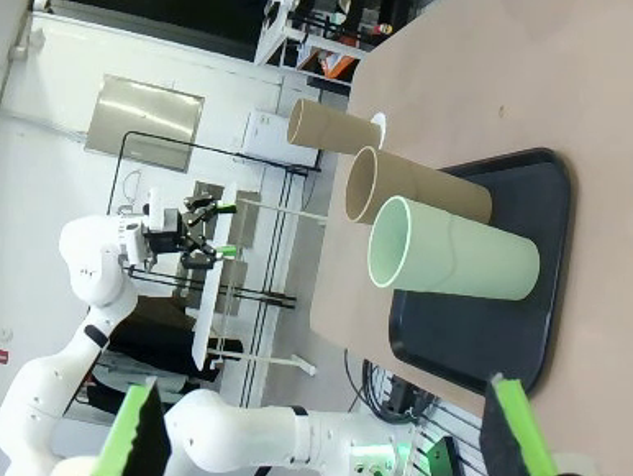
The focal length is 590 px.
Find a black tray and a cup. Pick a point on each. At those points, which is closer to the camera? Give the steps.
Black tray: pixel (464, 340), depth ≈ 66.5 cm
Cup: pixel (425, 250), depth ≈ 51.0 cm
Depths: 51.0 < 66.5
Answer: cup
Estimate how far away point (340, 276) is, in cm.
111.2
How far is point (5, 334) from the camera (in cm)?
399.1
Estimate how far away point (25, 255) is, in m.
4.07
